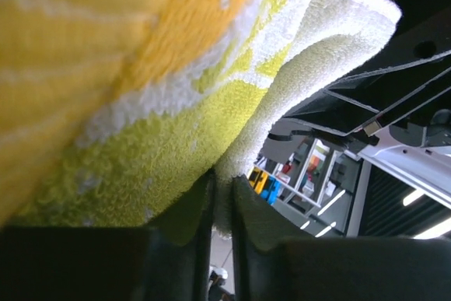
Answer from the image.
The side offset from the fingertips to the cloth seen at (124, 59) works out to 0.022 meters to the left.
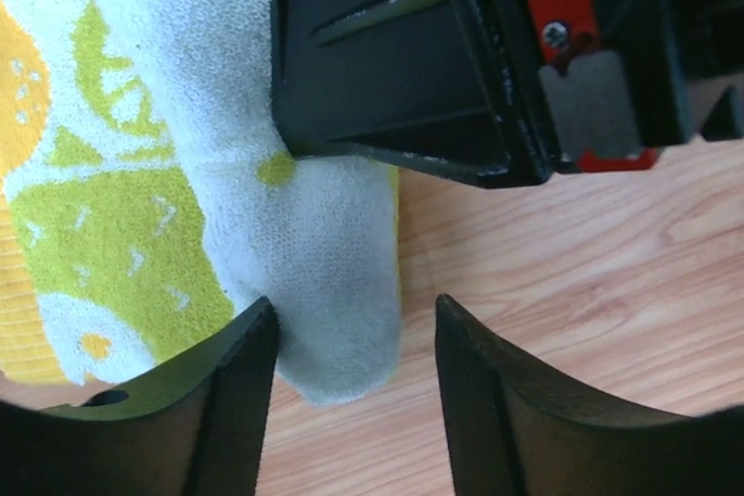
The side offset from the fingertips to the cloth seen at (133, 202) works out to 0.063 meters to the left.
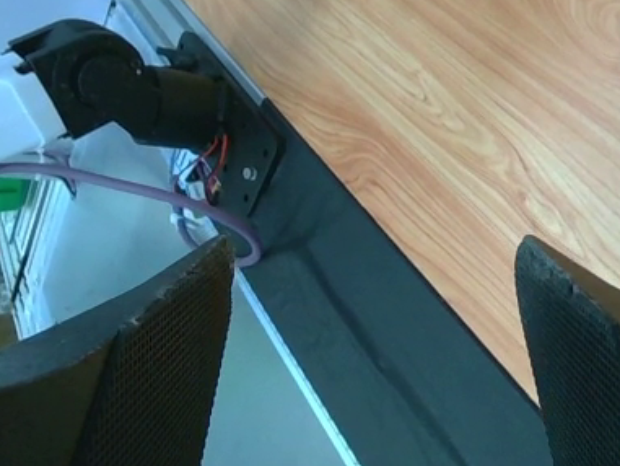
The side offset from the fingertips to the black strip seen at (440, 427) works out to 0.033 meters to the right.
